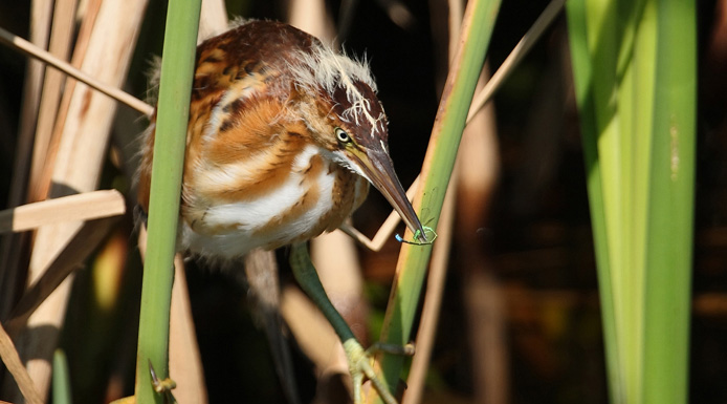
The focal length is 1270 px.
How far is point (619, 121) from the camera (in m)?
0.431
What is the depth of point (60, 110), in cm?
49.5
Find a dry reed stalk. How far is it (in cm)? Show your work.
Position in the image: (60, 270)
Endpoints: (7, 330), (107, 217)
Size in the image = sqrt((107 - 7)^2 + (330 - 217)^2) = 151 px
True size ≈ 5.6 cm
Depth = focal length * true size / size in the image = 1270 * 5.6 / 151 = 47.1 cm
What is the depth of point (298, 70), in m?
0.453
